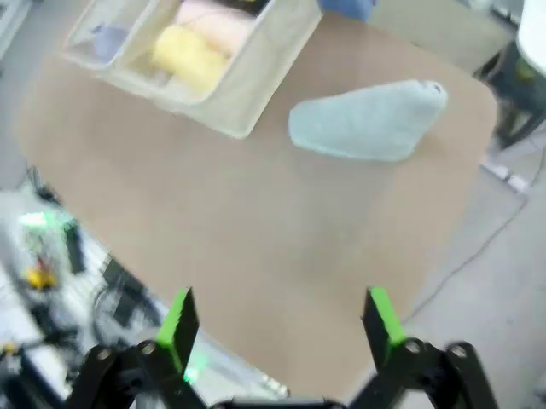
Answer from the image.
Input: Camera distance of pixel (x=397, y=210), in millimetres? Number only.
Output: 433
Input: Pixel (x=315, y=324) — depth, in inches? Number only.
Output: 18.0
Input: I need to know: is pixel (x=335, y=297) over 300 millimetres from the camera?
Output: Yes.
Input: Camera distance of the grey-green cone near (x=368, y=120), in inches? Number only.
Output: 12.7
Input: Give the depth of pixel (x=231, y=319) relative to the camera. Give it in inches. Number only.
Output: 19.4
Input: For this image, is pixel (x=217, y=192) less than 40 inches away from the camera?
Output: Yes.
